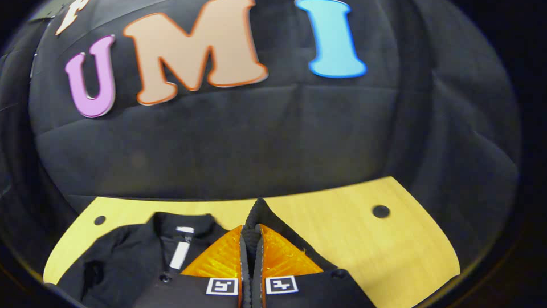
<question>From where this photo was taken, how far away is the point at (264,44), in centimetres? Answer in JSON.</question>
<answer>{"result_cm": 40.4}</answer>
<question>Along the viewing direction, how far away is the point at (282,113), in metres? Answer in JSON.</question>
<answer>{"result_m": 0.486}</answer>
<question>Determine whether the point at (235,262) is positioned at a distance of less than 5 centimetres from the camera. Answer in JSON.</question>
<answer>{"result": false}</answer>
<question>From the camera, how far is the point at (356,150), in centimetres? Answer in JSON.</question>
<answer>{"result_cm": 55.5}</answer>
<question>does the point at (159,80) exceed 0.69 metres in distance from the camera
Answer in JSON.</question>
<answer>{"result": false}</answer>
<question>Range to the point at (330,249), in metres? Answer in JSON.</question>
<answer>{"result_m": 0.334}</answer>
